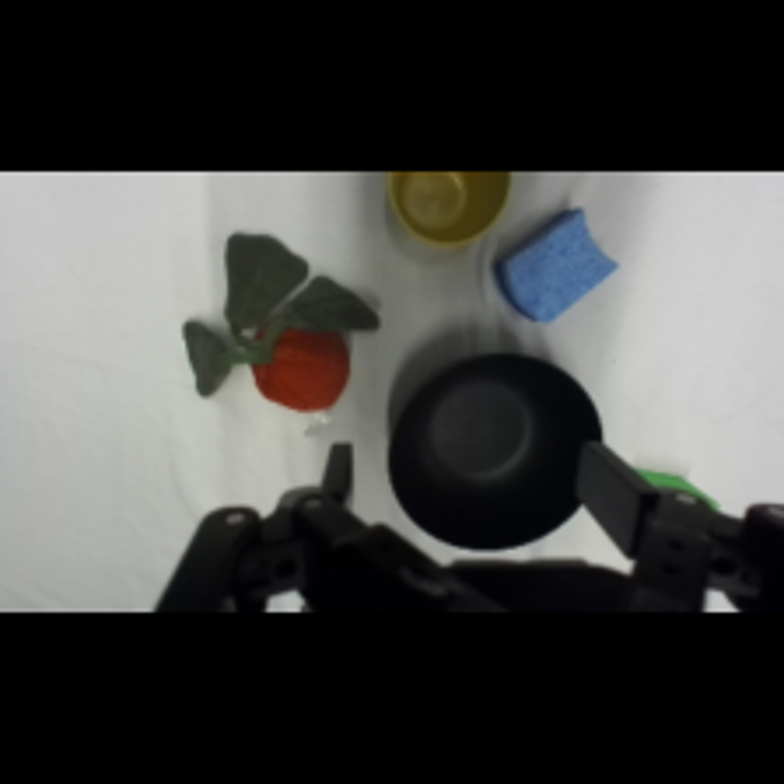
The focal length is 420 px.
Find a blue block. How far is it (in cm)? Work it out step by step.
Location: (554, 271)
Edges: (512, 303), (591, 240)
Span in pixels = √((591 − 512)² + (303 − 240)²) = 101 px
True span ≈ 7.4 cm
Depth = focal length × true span / span in pixels = 420 × 7.4 / 101 = 30.8 cm
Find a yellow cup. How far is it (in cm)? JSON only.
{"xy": [442, 208], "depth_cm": 34.8}
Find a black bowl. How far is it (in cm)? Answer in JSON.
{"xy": [488, 456], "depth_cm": 41.0}
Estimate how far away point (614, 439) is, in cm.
41.6
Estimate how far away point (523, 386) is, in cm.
37.7
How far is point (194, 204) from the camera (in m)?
0.345
